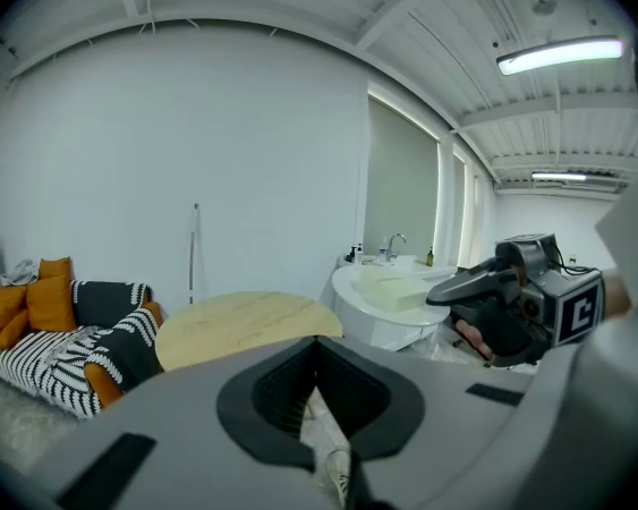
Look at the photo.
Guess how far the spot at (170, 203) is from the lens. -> 0.792 m or so.
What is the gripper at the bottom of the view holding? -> Nothing, its jaws are empty.
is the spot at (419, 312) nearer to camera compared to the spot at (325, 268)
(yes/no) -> Yes.
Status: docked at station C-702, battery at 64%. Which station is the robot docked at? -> Station C-702.
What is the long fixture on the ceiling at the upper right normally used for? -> Lighting the room.
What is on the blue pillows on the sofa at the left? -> The pillows are orange, not blue.
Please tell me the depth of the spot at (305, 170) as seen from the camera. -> I'd say 1.101 m.
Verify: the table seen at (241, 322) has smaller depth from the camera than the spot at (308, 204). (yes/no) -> Yes.
